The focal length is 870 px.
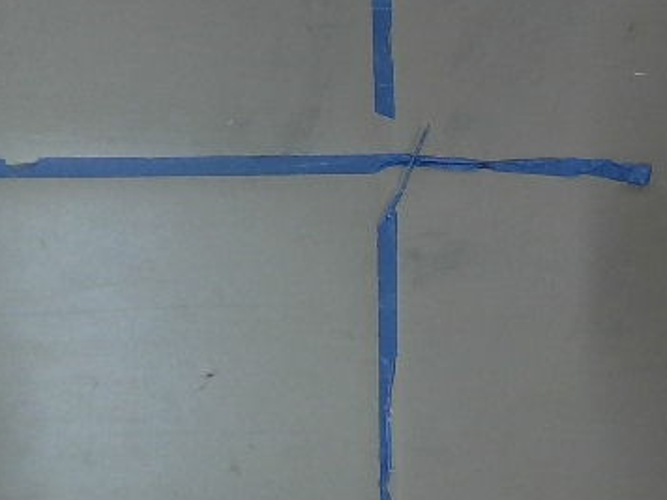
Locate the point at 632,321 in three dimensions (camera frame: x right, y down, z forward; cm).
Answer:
(15.5, 3.7, 43.9)

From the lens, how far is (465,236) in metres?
0.441

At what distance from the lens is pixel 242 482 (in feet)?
1.541

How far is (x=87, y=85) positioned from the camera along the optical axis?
1.468 feet

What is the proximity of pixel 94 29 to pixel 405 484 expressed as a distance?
280 mm

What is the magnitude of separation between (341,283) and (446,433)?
0.097 m

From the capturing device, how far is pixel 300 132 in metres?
0.441

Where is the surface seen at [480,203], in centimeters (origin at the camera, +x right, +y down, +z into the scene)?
(7.5, -2.4, 43.8)

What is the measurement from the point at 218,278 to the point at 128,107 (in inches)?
3.77

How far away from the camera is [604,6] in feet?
1.372

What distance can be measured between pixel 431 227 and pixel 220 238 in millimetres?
108

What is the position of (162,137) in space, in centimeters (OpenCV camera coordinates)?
(-8.5, -5.6, 44.8)

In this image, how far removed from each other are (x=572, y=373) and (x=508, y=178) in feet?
0.355

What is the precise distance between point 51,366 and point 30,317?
0.089 feet

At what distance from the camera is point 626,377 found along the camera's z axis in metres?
0.444

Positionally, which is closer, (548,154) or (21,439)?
(548,154)

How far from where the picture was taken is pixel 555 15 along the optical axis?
1.381 ft

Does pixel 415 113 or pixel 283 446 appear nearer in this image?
pixel 415 113

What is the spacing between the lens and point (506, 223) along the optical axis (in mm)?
438

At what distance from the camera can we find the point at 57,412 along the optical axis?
0.473 m
